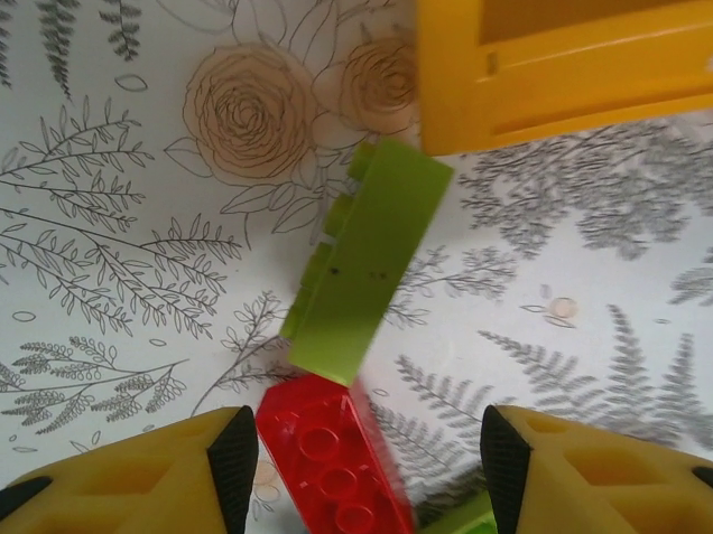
In terms of distance to the camera, between the point at x=477, y=430 and the orange-yellow bin @ x=558, y=89 the larger belongs to the point at x=477, y=430.
In camera coordinates, the long olive green brick @ x=368, y=261 has a depth of 10.8 cm.
The point at x=420, y=129 has a depth from the camera of 9.5 cm.
The picture puts the point at x=411, y=458 at a depth of 16.2 cm.
In this image, the depth of the point at x=696, y=174 is roughly 12.9 cm.
